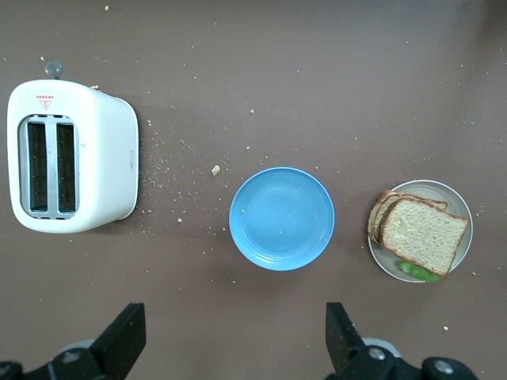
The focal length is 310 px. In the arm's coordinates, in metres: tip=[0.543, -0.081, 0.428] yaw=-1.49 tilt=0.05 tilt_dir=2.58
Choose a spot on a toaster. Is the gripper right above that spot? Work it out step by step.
Toaster: at (73, 134)
Going straight down, the gripper lands at: (257, 197)
Error right in the picture ≈ -0.263 m
Error up in the picture ≈ 0.119 m
Picture right, in the arm's axes = (cos(yaw), sin(yaw)) = (cos(-1.49), sin(-1.49)) = (0.081, -0.997)
Picture up, in the arm's axes = (-sin(yaw), cos(yaw)) = (0.997, 0.081)
Move = error right × picture right + error up × picture up = -0.263 × (0.081, -0.997) + 0.119 × (0.997, 0.081) = (0.097, 0.272) m
New position = tip + move = (0.543, -0.081) + (0.097, 0.272) = (0.640, 0.191) m
Distance to move = √(0.097² + 0.272²) = 0.289 m
Lined up (within 0.02 m)? 0.289 ≥ 0.02, so no
